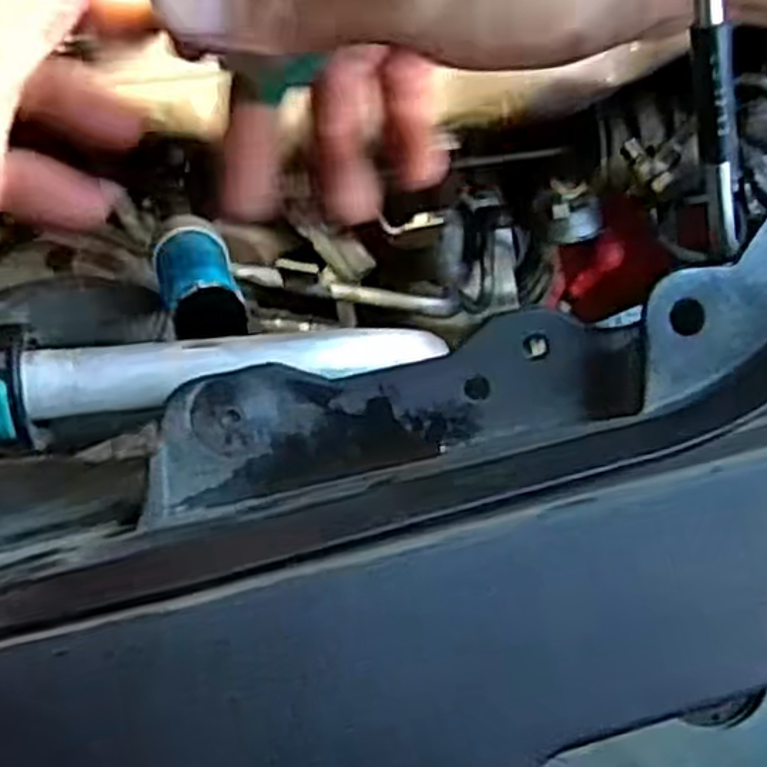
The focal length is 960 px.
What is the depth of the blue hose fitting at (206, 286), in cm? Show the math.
Edge pixels: (176, 220), (215, 338)
Physical size ≈ 4.0 cm
Size in the image = sqrt((215 - 176)^2 + (338 - 220)^2) = 124 px
Depth = focal length * physical size / size in the image = 960 * 4.0 / 124 = 31.0 cm
